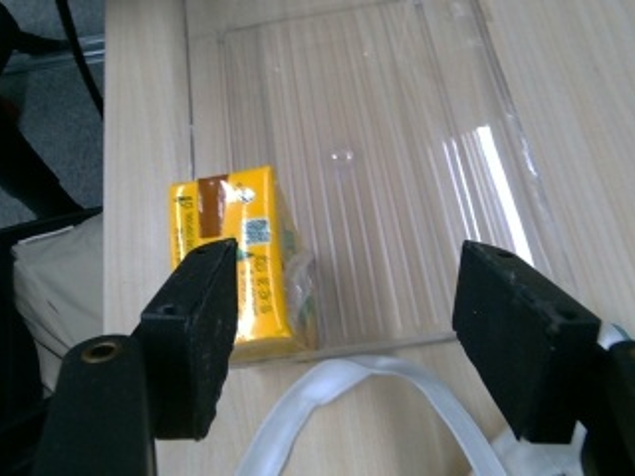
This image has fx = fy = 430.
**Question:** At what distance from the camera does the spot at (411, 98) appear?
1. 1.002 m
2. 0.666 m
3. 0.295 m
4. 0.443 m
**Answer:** 3. 0.295 m

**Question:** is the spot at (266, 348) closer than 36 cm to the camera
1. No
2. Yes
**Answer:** 2. Yes

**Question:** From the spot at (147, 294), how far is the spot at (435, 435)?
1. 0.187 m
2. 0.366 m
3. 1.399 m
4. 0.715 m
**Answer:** 1. 0.187 m

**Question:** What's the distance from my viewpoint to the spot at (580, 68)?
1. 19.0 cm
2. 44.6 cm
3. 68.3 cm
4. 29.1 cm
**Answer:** 4. 29.1 cm

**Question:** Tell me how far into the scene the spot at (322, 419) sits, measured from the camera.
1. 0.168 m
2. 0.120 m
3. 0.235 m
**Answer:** 3. 0.235 m

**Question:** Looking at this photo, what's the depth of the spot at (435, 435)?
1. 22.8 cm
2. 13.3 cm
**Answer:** 1. 22.8 cm

